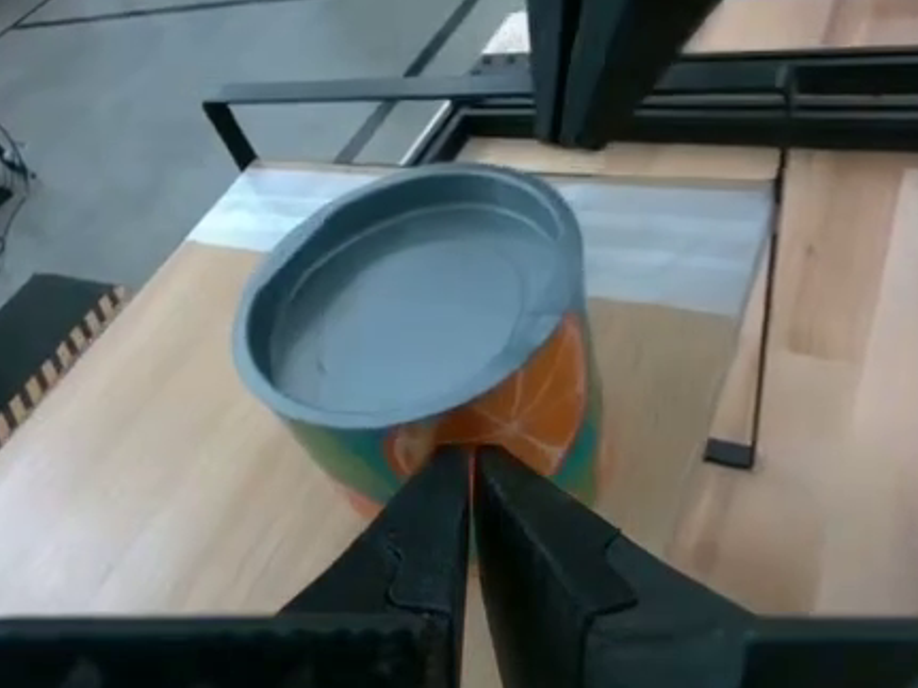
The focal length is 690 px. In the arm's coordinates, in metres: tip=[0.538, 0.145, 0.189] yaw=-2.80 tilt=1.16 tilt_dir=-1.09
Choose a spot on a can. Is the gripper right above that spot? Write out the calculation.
Can: pixel (412, 322)
Going straight down, the gripper lands at: (470, 474)
Error right in the picture ≈ -0.006 m
Error up in the picture ≈ 0.025 m
Picture right, in the arm's axes = (cos(yaw), sin(yaw)) = (cos(-2.80), sin(-2.80)) = (-0.942, -0.335)
Picture up, in the arm's axes = (-sin(yaw), cos(yaw)) = (0.335, -0.942)
Move = error right · picture right + error up · picture up = -0.006 · (-0.942, -0.335) + 0.025 · (0.335, -0.942) = (0.014, -0.022) m
Goal = tip + move = (0.538, 0.145) + (0.014, -0.022) = (0.552, 0.123) m
Distance to move = √(0.014² + (-0.022)²) = 0.026 m
Lined up (within 0.02 m)? 0.026 ≥ 0.02, so no
